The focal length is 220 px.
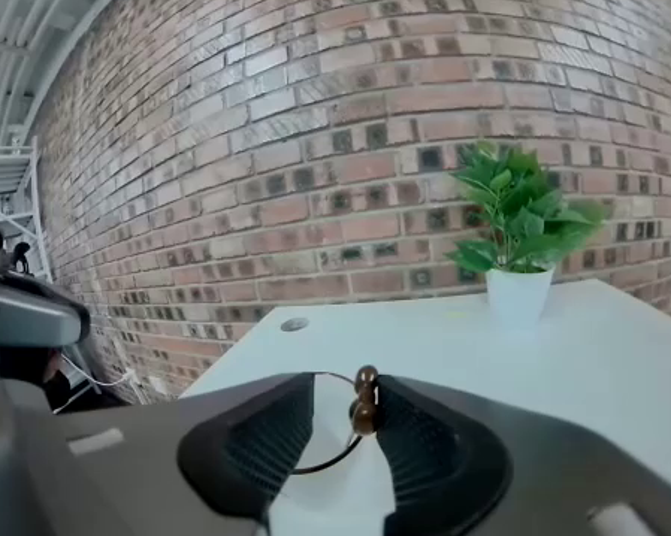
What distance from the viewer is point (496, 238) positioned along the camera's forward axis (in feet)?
1.288

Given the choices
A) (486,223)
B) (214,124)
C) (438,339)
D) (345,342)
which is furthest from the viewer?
(214,124)

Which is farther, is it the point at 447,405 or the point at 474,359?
the point at 474,359

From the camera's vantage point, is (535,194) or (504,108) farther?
(504,108)

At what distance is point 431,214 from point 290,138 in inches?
13.09

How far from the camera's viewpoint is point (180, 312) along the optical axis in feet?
2.151

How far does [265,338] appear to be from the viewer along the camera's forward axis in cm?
41.3

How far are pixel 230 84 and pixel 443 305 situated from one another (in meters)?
0.699

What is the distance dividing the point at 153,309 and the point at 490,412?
959mm

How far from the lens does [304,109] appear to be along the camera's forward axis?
41.6cm

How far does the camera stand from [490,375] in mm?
224

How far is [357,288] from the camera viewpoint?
1.620 feet

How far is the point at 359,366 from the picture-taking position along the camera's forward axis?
0.977ft

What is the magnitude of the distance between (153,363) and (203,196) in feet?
2.630

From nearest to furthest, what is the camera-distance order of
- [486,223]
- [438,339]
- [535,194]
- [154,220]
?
[535,194] → [438,339] → [486,223] → [154,220]

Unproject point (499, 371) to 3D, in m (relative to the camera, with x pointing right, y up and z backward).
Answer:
(0.200, -0.128, -0.225)

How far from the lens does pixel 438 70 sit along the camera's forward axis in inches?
13.15

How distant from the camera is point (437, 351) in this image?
29.3cm

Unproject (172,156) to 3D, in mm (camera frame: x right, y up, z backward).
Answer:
(-455, 308, -517)

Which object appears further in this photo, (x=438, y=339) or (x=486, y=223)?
(x=486, y=223)

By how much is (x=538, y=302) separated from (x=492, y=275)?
0.084 m

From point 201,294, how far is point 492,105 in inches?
33.59

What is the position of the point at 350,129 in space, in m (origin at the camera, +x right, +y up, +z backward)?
(0.028, 0.277, -0.408)
